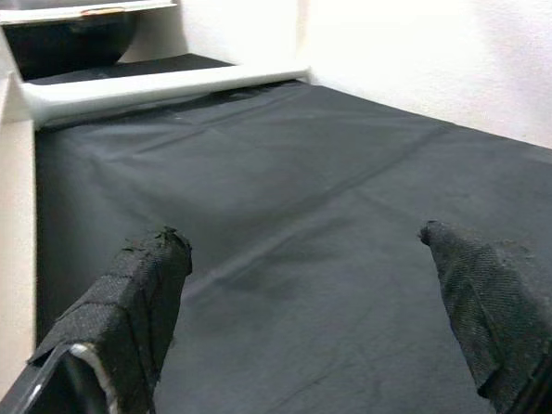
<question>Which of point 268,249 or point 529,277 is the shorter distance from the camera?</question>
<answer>point 529,277</answer>
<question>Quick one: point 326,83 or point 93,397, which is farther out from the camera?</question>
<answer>point 326,83</answer>
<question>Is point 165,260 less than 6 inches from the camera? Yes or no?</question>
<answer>Yes</answer>
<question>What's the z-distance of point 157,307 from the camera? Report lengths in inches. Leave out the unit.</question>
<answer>3.1</answer>
